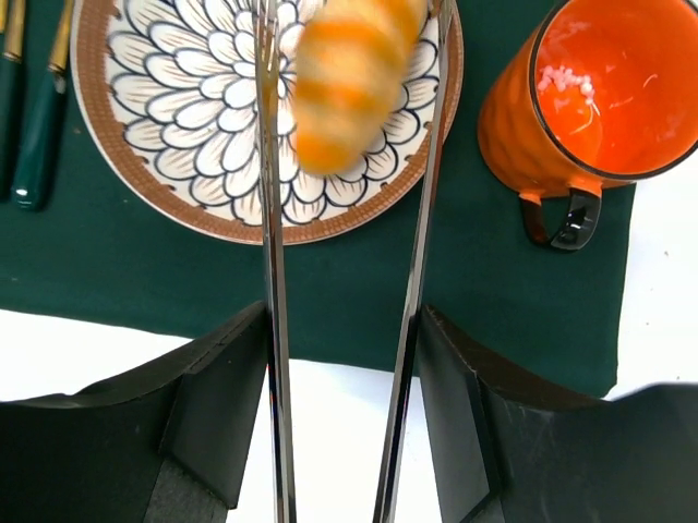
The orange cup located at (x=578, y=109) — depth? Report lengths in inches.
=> I'd say 10.0 in.
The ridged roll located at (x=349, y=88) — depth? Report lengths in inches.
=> I'd say 8.4 in.
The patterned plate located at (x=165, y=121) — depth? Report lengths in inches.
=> I'd say 9.7 in.
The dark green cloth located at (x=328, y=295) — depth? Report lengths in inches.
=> I'd say 10.2 in.
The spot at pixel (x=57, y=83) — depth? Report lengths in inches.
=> I'd say 9.8 in.
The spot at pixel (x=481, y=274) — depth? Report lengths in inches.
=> I'd say 10.4 in.
